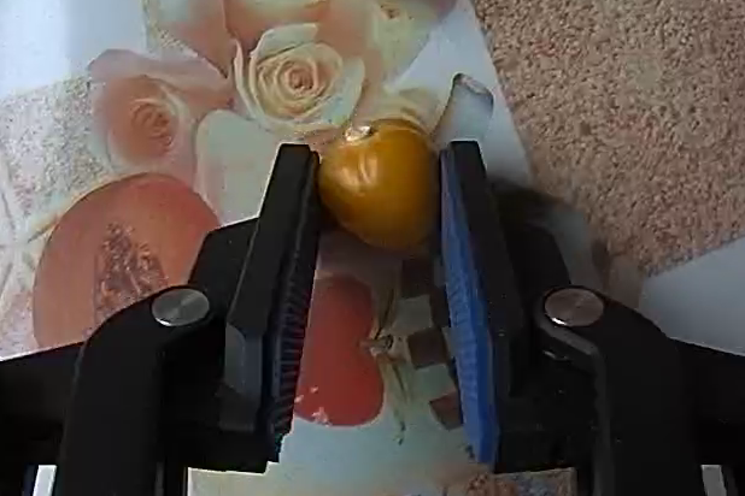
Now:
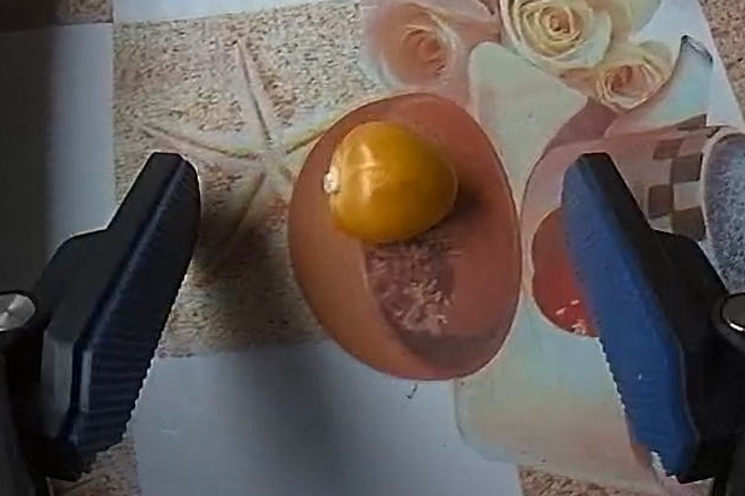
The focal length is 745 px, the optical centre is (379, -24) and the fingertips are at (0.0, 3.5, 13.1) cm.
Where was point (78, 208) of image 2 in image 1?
out of view
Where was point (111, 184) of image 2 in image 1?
out of view
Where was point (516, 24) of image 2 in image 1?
[251, 86]
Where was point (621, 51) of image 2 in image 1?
[374, 103]
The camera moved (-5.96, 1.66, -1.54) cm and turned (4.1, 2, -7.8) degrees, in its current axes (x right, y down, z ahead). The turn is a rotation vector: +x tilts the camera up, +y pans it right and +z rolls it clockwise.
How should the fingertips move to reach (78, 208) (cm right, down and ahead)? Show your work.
Same point in image 1: out of view, so can't triangulate
Estimated depth ≈ 12.1 cm
Right of the camera ≈ -5.4 cm
Down from the camera ≈ 4.2 cm
Offset = (right, down, depth) - fingertips = (-5.4, 4.2, 12.1) - (0.0, 3.5, 13.1) = (-5.4, 0.7, -1.0) cm
Would the fingertips close on that exact spot? no
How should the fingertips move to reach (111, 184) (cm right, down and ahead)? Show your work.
Same point in image 1: out of view, so can't triangulate
Estimated depth ≈ 12.4 cm
Right of the camera ≈ -4.8 cm
Down from the camera ≈ 3.7 cm
Offset = (right, down, depth) - fingertips = (-4.8, 3.7, 12.4) - (0.0, 3.5, 13.1) = (-4.8, 0.2, -0.7) cm
Would the fingertips close on that exact spot? maybe
